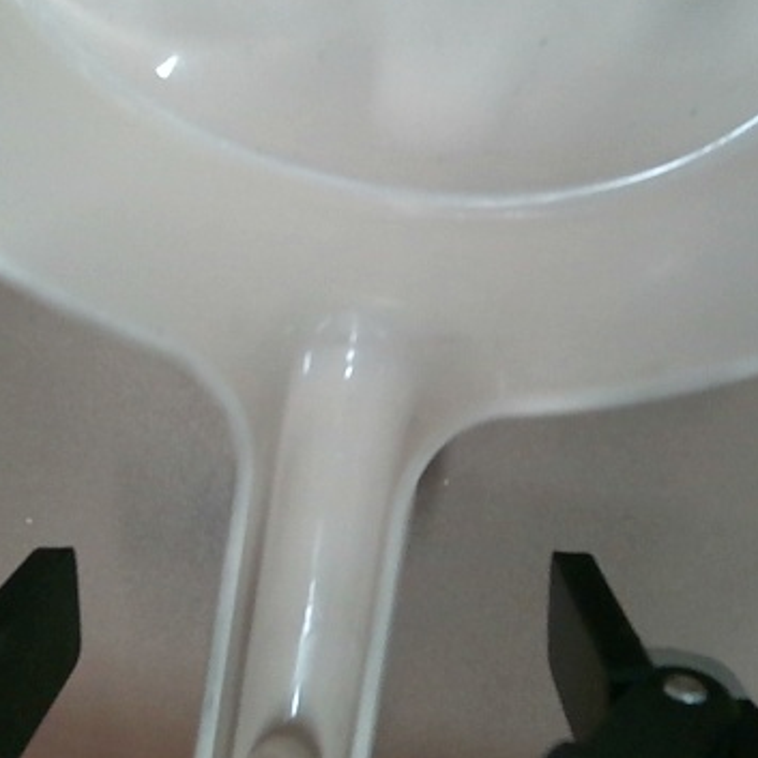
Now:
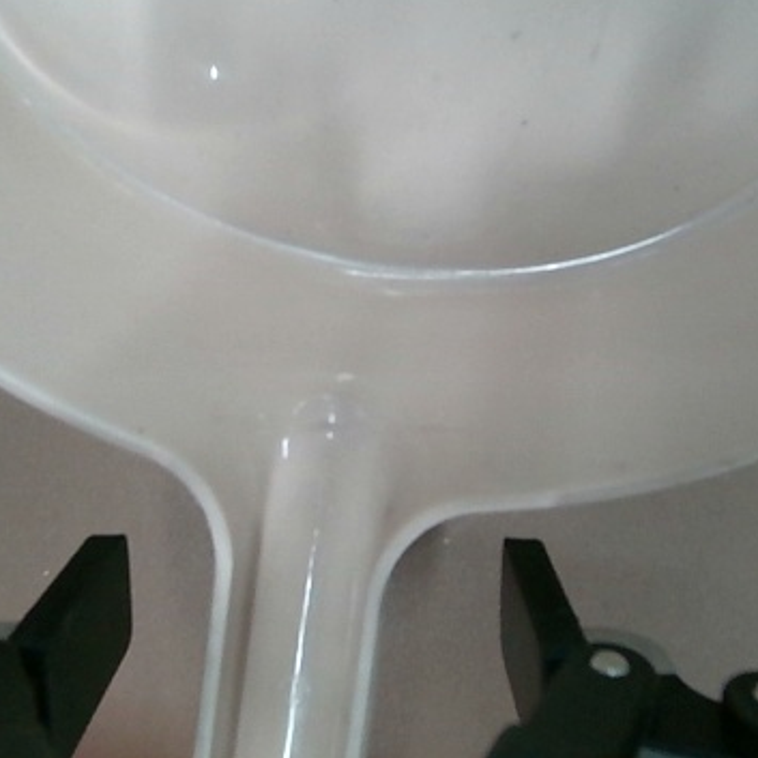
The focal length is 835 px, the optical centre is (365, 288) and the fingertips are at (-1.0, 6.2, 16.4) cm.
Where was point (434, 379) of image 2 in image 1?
[456, 294]
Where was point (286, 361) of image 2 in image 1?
[304, 275]
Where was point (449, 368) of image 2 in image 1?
[470, 284]
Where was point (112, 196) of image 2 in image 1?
[119, 109]
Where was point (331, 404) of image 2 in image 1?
[352, 322]
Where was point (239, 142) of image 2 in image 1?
[246, 57]
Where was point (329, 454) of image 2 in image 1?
[350, 371]
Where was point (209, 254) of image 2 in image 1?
[217, 175]
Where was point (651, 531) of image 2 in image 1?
[653, 470]
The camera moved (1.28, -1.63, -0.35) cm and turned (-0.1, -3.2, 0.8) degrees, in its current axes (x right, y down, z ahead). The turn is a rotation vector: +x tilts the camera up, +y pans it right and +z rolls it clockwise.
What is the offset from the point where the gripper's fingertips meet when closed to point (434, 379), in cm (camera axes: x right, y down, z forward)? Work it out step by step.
Same point in image 1: (456, 294)
Lens distortion: small
With the camera's turn undone = (456, 294) rotated by (0.1, 3.2, -0.8) degrees = (504, 291)
Parallax in y = 291 - 379 = -88 px
Pixels from centre = 291 - 288 = 3 px
Depth = (focal length × move down - pixels from centre × move ahead) / parallax = (835 × (-1.63) - 3 × (-0.35)) / (-88) = (-1361.05 - (-1.05)) / (-88) = -1360 / (-88) = 15.5 cm
Right of the camera = (x - centre x) × depth / focal length = (434 - 365) × 15.5 / 835 = 1.3 cm
Down from the camera = (y - centre y) × depth / focal length = (379 - 288) × 15.5 / 835 = 1.7 cm
Offset = (right, down, depth) - fingertips = (1.3, 1.7, 15.5) - (-1.0, 6.2, 16.4) = (2.3, -4.5, -0.9) cm
Between the fingers? no
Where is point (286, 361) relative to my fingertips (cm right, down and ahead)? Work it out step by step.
Same point in image 1: (304, 275)
Lens distortion: small
With the camera's turn undone = (304, 275) rotated by (0.1, 3.2, -0.8) degrees = (351, 274)
Parallax in y = 274 - 361 = -87 px
Pixels from centre = 274 - 288 = -14 px
Depth = (focal length × move down - pixels from centre × move ahead) / parallax = (835 × (-1.63) - (-14) × (-0.35)) / (-87) = (-1361.05 - 4.9) / (-87) = -1365.95 / (-87) = 15.7 cm
Right of the camera = (x - centre x) × depth / focal length = (286 - 365) × 15.7 / 835 = -1.5 cm
Down from the camera = (y - centre y) × depth / focal length = (361 - 288) × 15.7 / 835 = 1.4 cm
Offset = (right, down, depth) - fingertips = (-1.5, 1.4, 15.7) - (-1.0, 6.2, 16.4) = (-0.5, -4.8, -0.7) cm
Between the fingers? no
